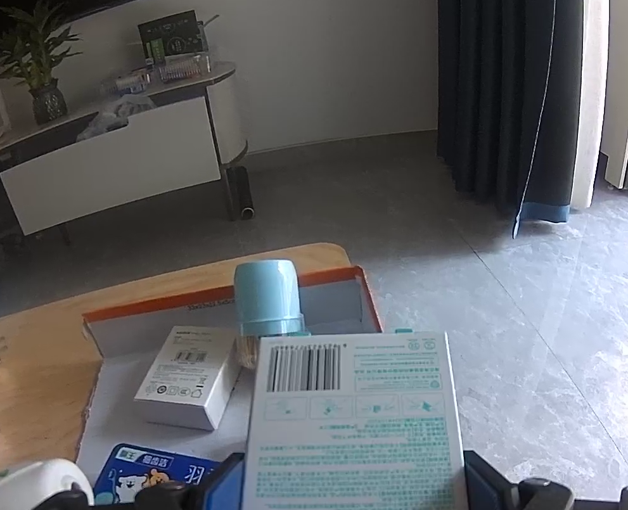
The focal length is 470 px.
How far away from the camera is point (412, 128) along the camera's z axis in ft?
5.694

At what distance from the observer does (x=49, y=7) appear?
1.186m

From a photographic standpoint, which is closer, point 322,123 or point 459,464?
point 459,464

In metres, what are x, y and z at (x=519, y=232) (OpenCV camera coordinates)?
(0.554, -0.079, 1.207)

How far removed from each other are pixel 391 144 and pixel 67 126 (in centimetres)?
113.0

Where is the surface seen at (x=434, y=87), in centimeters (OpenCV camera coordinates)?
(42.5, -63.4, 163.7)

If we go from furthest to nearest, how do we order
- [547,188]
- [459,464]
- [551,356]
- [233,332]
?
[547,188]
[551,356]
[233,332]
[459,464]

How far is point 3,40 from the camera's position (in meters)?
1.073

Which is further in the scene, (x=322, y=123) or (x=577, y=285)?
(x=322, y=123)

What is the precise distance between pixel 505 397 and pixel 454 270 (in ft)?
1.307

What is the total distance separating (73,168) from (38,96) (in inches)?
13.72

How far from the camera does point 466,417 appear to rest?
723mm

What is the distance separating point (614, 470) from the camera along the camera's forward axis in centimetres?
58.1

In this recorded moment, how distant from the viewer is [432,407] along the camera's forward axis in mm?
128

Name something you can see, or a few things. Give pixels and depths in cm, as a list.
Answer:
- white-and-teal printed box (354, 443): 12.2 cm

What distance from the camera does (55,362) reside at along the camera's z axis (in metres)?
0.385

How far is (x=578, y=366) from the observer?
2.564ft

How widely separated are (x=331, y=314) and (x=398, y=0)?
1447 millimetres
